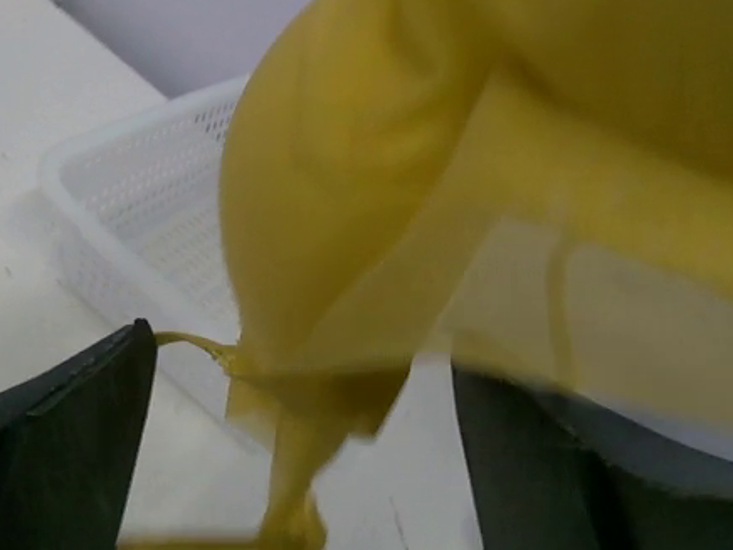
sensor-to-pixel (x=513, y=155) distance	9.7 cm
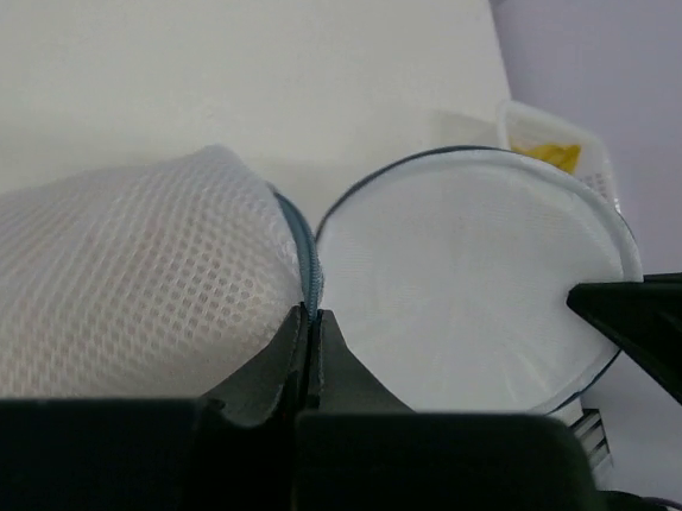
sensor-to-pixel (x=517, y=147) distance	59.5 cm
